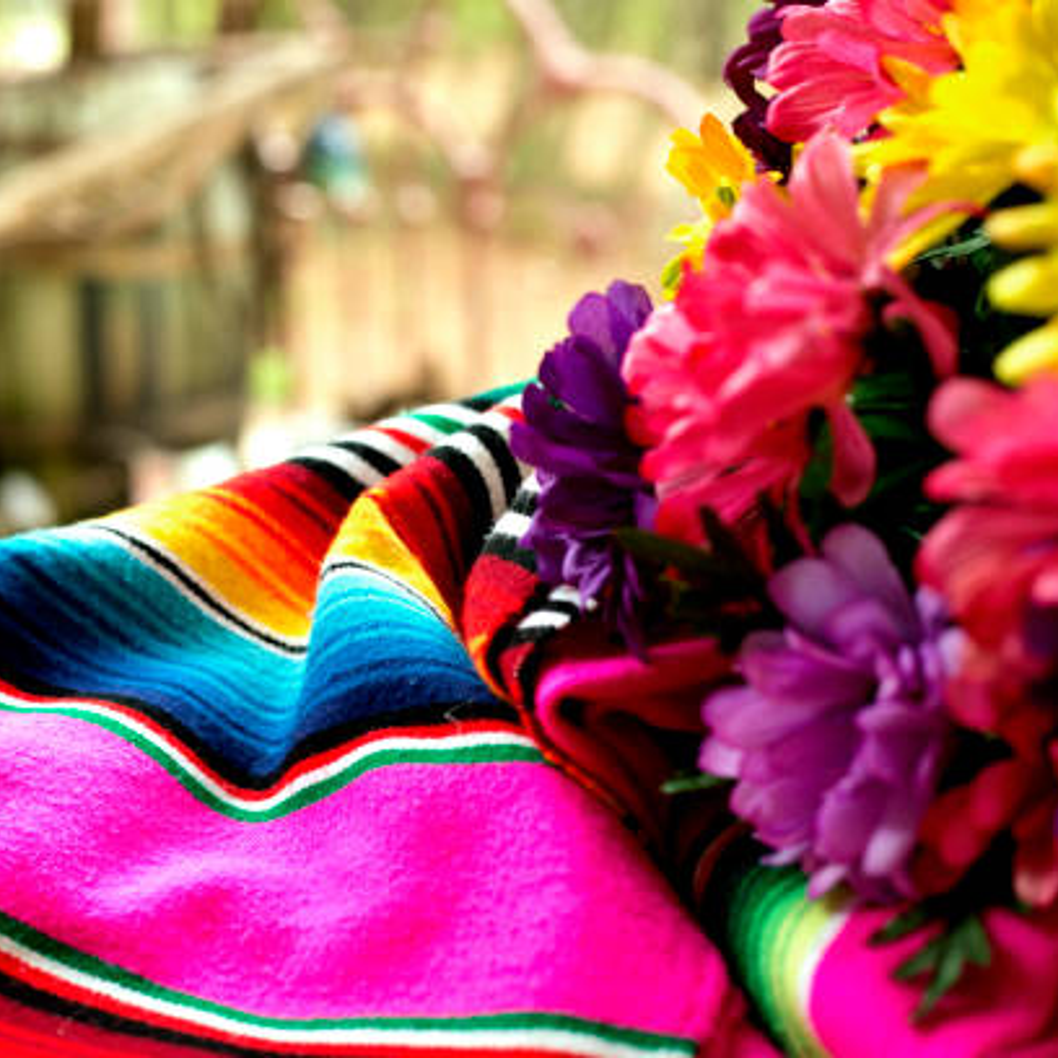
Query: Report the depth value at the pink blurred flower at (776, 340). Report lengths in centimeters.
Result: 63.4
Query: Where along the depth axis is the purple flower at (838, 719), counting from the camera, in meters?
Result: 0.660
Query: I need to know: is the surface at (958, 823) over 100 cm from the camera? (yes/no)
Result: no
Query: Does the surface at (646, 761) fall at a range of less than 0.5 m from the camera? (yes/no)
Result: no
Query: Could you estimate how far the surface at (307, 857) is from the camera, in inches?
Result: 30.4
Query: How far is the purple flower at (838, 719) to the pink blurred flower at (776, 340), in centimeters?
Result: 10.8
